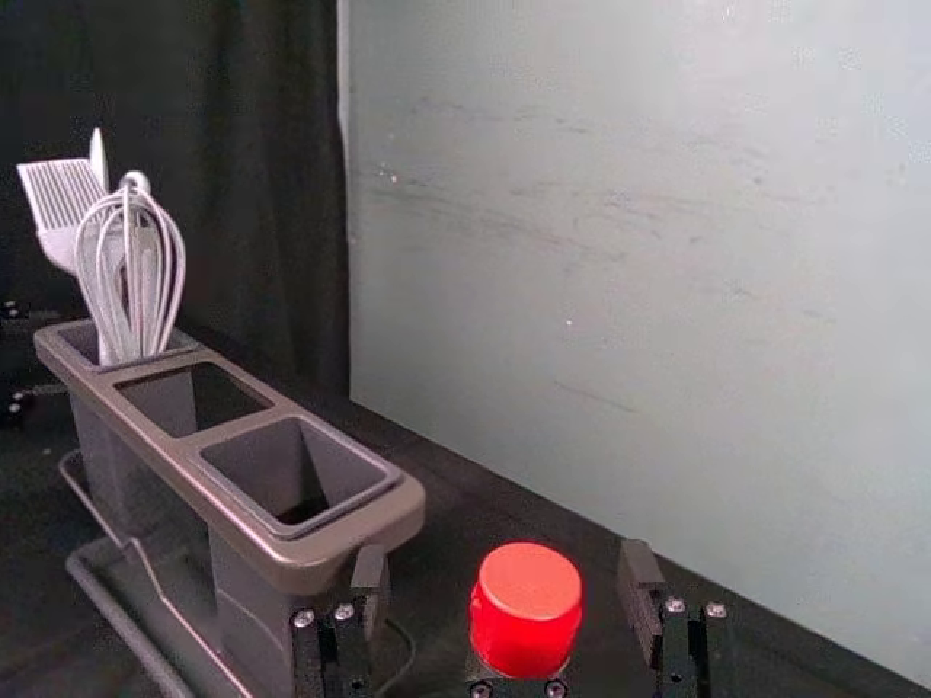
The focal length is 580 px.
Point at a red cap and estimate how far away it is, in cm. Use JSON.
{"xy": [527, 602], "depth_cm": 14.8}
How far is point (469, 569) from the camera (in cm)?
39.3
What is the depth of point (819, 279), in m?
0.569
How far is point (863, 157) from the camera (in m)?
0.522
